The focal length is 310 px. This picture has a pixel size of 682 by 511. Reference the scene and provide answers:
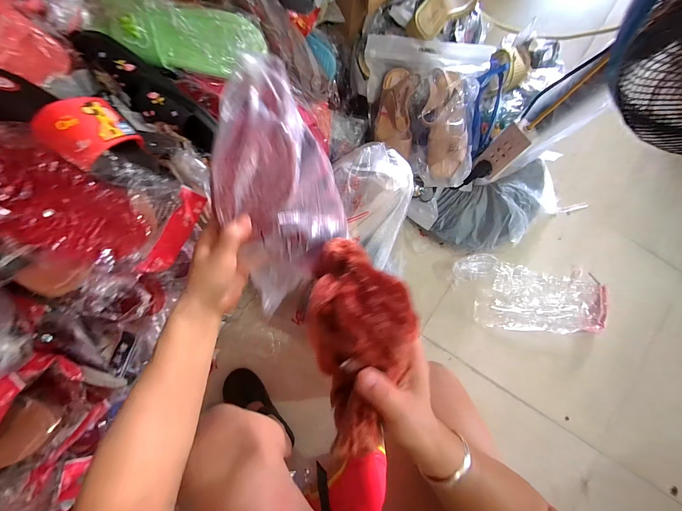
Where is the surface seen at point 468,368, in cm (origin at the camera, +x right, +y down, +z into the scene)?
(35.9, 31.7, 85.9)

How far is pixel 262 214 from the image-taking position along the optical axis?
1.136ft

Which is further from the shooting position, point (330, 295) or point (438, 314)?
point (438, 314)

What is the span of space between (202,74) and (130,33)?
114mm

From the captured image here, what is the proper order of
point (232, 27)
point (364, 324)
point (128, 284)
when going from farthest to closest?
point (232, 27) > point (128, 284) > point (364, 324)

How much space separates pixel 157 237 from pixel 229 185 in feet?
0.58

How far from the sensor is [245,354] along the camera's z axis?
821 millimetres

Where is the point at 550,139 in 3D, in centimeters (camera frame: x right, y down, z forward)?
(42.6, -23.5, 62.2)

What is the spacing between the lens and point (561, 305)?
87.5 cm

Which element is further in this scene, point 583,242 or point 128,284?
point 583,242

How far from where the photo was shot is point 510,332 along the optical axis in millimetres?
879

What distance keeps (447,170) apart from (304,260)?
51.9cm

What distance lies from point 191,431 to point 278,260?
199 millimetres

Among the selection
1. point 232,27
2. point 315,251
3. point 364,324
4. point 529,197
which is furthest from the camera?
point 529,197

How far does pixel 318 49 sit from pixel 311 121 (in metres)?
0.17

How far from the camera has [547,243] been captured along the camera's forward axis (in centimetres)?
90.9

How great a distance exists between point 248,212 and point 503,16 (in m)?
1.21

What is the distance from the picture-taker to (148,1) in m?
0.48

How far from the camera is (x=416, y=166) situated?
736mm

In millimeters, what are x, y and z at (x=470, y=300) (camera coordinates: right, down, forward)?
(370, 129, 873)

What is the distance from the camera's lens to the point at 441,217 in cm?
86.0

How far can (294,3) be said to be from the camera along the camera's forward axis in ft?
1.85
